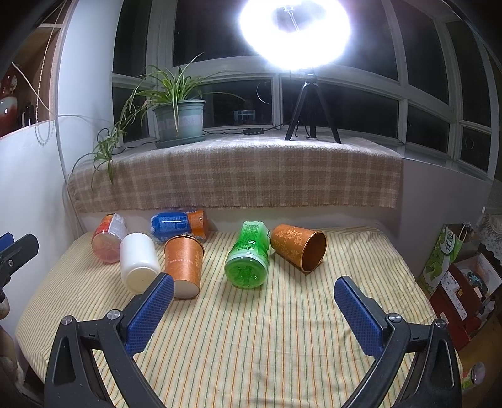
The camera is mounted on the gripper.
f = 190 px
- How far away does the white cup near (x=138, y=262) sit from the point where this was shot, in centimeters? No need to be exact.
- 25 cm
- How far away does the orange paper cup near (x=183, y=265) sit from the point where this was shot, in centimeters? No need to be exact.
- 26 cm
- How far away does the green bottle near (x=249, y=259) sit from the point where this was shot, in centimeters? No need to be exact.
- 27 cm
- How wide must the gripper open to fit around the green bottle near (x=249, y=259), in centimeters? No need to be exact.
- 6 cm
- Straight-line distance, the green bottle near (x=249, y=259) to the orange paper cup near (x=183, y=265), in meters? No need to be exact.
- 0.10 m
